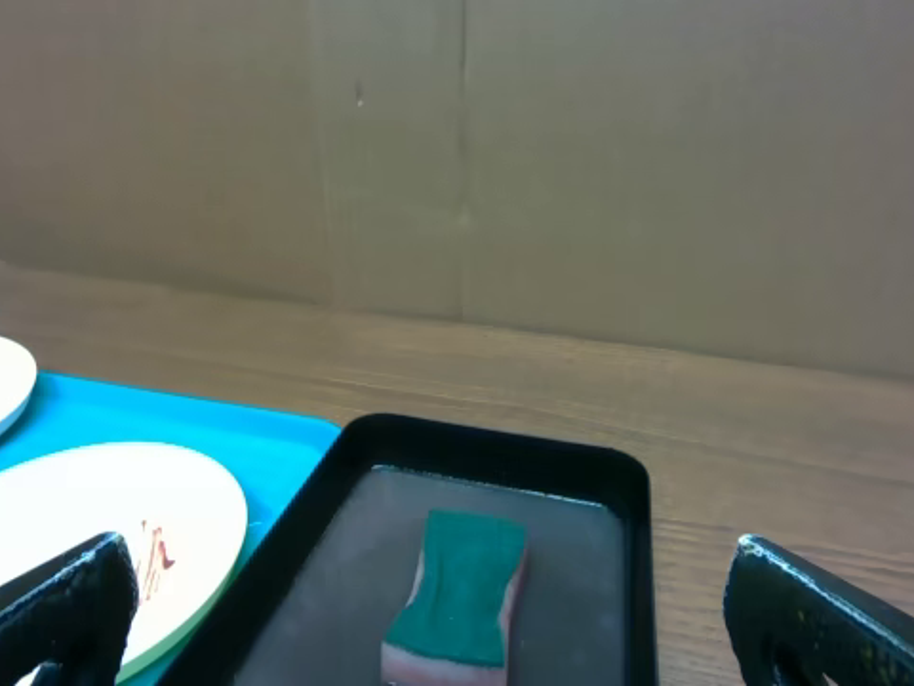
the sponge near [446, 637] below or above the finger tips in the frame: below
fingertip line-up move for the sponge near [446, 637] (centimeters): right 0.8; down 15.8
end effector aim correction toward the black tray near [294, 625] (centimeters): left 6.6; down 18.3
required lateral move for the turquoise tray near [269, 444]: left
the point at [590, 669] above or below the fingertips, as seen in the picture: below
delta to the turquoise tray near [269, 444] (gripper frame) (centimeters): left 11.5; down 18.1; forward 30.0
